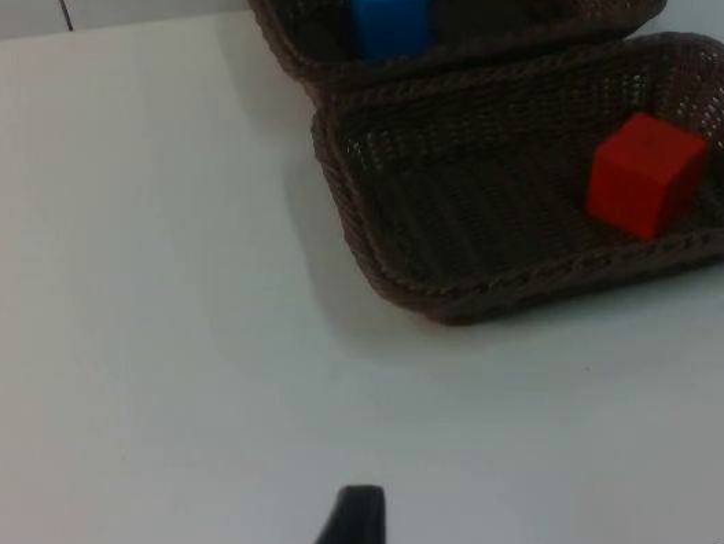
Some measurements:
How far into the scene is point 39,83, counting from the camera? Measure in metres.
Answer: Approximately 0.689 m.
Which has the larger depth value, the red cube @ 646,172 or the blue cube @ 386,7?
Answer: The blue cube.
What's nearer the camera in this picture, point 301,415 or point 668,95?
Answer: Point 301,415.
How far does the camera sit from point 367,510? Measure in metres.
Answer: Approximately 0.103 m.
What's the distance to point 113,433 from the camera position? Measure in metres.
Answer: Approximately 0.463 m.
